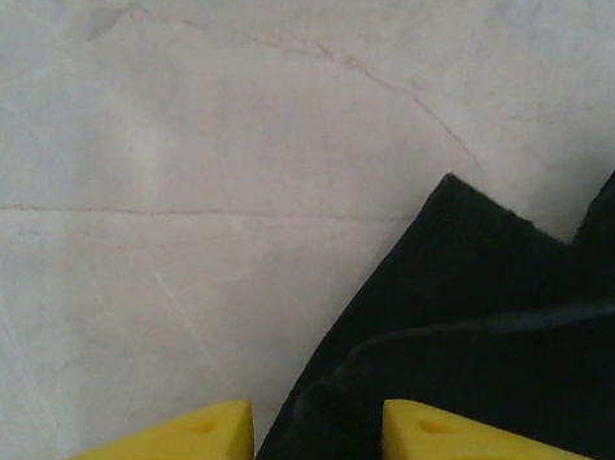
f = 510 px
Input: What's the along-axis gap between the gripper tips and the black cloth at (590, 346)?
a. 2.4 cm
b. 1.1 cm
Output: b
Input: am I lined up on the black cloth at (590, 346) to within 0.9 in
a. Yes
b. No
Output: b
